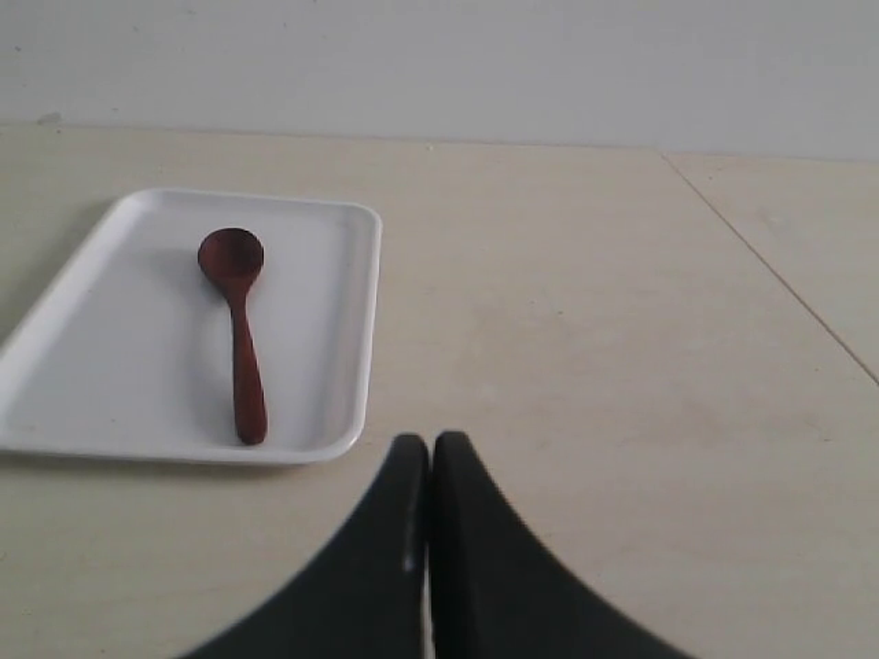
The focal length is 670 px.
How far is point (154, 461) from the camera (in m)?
0.327
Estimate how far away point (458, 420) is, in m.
0.366
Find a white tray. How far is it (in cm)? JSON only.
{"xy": [117, 364], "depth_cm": 37.8}
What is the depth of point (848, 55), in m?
0.658
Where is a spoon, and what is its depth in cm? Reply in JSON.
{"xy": [230, 253], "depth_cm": 44.6}
